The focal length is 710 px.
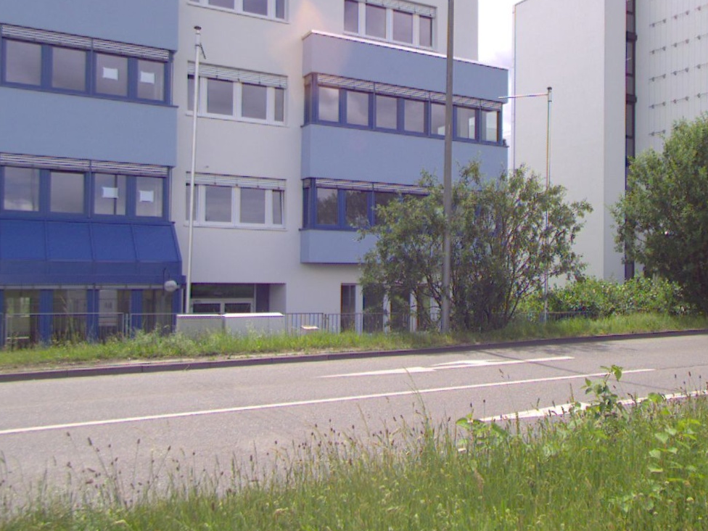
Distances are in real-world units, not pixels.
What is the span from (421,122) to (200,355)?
19.1 m

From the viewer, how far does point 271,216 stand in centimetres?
2630

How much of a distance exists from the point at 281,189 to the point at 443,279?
512 inches

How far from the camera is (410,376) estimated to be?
982 centimetres

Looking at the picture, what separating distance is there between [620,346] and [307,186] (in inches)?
599

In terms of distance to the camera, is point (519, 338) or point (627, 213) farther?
point (627, 213)

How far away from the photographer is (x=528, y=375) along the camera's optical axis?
9.58 metres

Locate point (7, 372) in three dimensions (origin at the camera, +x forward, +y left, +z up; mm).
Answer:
(9672, 4593, -1362)

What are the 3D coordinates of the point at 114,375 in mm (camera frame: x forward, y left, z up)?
(9562, 3153, -1391)

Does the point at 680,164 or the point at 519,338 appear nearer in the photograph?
the point at 519,338

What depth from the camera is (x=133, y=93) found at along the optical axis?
75.4 feet

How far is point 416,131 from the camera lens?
2774 cm

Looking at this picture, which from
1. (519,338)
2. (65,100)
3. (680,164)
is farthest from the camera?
(65,100)

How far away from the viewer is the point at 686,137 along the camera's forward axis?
18.2m

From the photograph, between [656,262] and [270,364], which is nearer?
[270,364]

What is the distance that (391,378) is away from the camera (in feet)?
30.4

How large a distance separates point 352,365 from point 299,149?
16.7 metres

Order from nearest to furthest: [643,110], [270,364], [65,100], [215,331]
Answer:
[270,364] → [215,331] → [65,100] → [643,110]

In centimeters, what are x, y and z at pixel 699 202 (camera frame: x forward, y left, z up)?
(1885, -928, 163)

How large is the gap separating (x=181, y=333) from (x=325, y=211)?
767 inches

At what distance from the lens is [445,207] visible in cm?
1606

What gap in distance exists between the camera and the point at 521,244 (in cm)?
1671

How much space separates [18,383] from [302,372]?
11.6 ft
